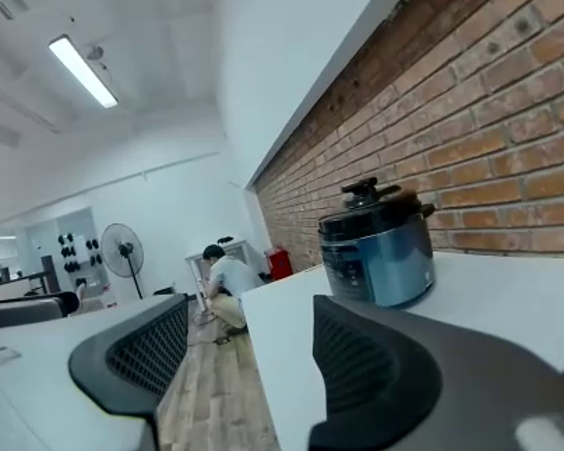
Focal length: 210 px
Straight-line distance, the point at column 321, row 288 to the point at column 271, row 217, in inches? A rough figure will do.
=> 77
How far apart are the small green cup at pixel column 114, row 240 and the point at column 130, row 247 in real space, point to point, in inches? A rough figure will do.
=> No small green cup in this image.
